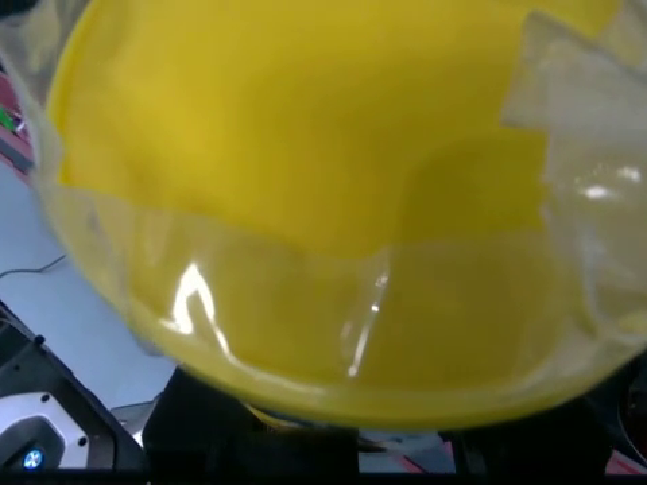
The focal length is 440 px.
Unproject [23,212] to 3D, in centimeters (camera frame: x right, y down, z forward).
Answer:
(-111.2, -11.2, 160.9)

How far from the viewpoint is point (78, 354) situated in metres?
1.35

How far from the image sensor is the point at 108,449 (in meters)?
0.39

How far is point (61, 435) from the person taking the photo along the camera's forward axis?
0.39m

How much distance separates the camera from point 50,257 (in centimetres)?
148.9

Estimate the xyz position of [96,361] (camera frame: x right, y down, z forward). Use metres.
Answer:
(-0.698, 0.368, 1.340)

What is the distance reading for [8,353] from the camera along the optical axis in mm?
448

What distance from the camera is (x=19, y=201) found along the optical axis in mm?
1637

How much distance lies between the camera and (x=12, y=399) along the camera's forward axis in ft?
1.37

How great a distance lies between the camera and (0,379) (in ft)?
1.43

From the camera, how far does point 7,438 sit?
15.95 inches
